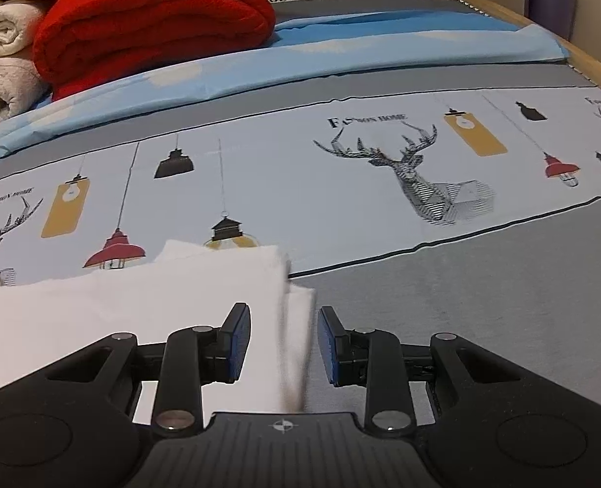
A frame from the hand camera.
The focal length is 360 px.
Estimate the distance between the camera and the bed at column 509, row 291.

12 inches

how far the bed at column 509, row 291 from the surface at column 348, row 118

14 inches

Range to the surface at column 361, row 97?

23 inches

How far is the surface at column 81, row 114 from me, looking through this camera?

24 inches

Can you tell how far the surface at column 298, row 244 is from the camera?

15 inches

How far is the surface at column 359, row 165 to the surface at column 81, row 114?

22 inches

